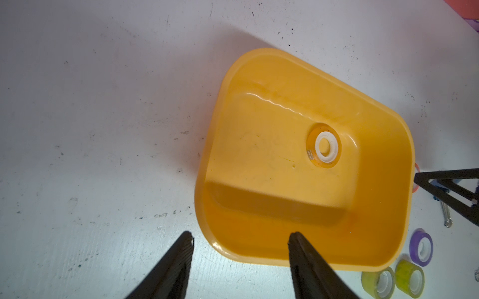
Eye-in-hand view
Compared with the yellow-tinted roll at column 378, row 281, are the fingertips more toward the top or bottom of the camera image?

top

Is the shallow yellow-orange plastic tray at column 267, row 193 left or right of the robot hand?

right

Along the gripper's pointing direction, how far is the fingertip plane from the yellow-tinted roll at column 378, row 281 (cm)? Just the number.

7.5

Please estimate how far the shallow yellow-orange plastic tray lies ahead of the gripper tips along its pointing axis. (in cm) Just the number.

9.8

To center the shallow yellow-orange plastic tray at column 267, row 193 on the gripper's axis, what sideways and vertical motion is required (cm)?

right: 3.4 and down: 5.3

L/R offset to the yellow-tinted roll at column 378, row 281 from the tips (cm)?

right: 20.7

